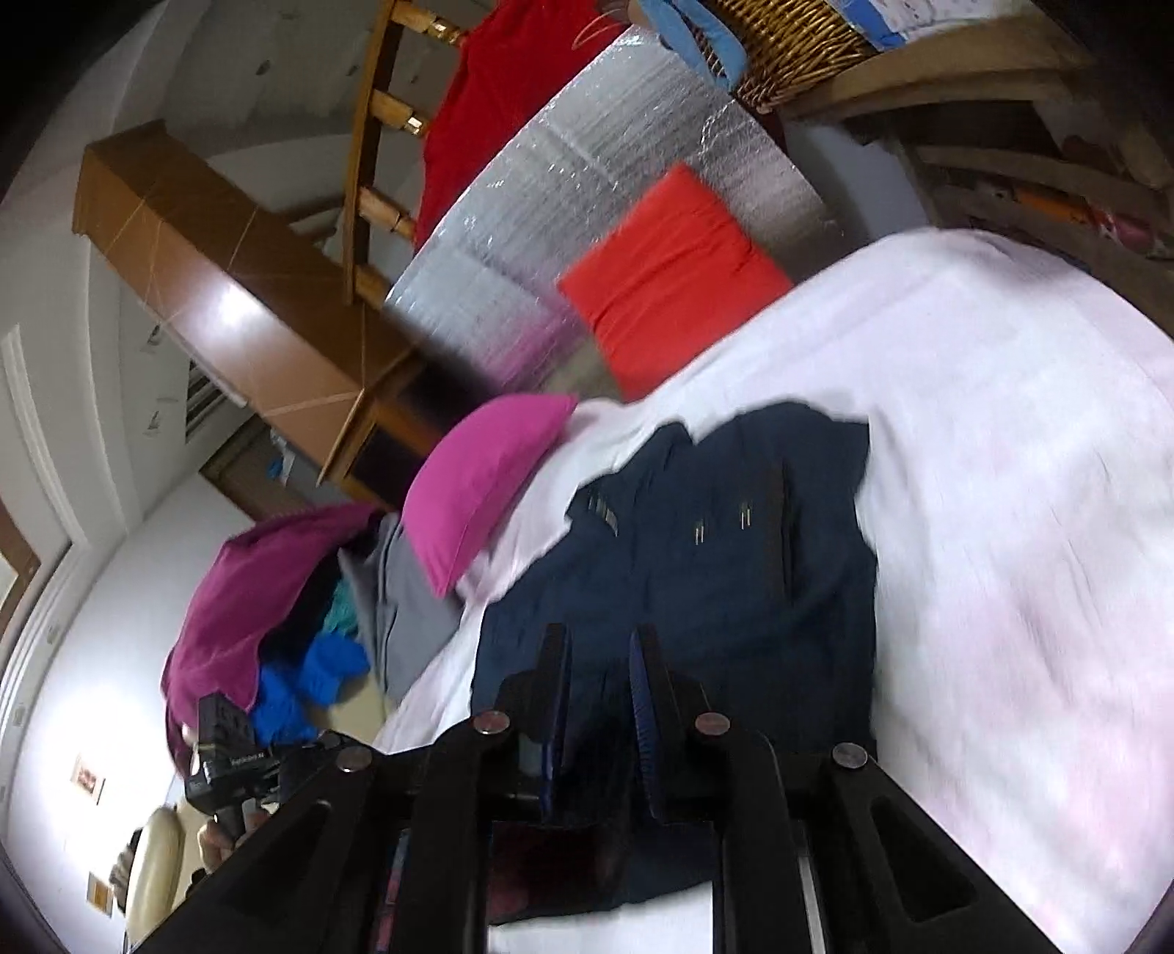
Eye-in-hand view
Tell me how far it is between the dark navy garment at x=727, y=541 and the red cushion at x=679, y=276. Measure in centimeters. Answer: Approx. 63.4 cm
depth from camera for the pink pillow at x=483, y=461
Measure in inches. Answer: Approx. 28.1 in
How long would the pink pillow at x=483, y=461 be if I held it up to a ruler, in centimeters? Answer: Approx. 34.2 cm
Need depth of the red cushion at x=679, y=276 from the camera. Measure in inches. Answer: Approx. 29.2 in
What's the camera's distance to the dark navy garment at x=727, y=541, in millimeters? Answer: Approx. 315 mm
